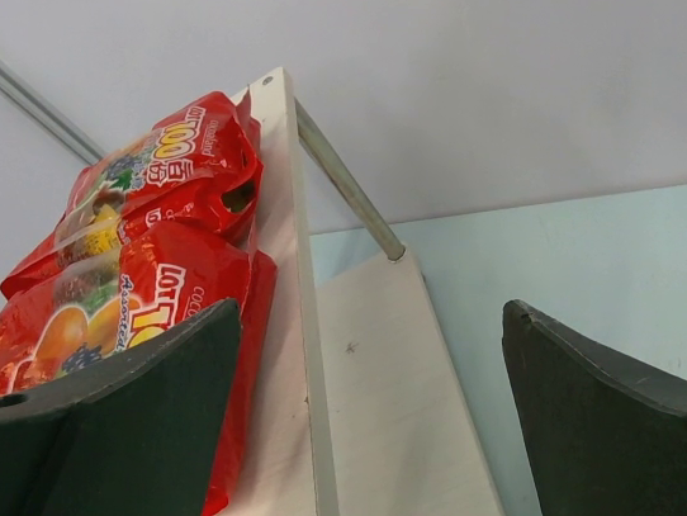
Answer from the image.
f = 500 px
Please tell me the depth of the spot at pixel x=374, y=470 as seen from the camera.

Seen from the camera, the spot at pixel x=374, y=470 lies at a depth of 49.2 centimetres.

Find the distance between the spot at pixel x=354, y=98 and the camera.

The distance from the camera to the spot at pixel x=354, y=98 is 62.1 centimetres.

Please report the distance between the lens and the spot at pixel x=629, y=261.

Measured from the camera, the spot at pixel x=629, y=261 is 54.1 centimetres away.

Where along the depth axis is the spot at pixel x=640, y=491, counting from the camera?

In this image, the depth of the spot at pixel x=640, y=491 is roughly 7.1 centimetres.

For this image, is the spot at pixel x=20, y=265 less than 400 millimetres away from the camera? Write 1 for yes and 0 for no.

1

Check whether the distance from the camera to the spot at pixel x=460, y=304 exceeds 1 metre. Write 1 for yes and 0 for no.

0

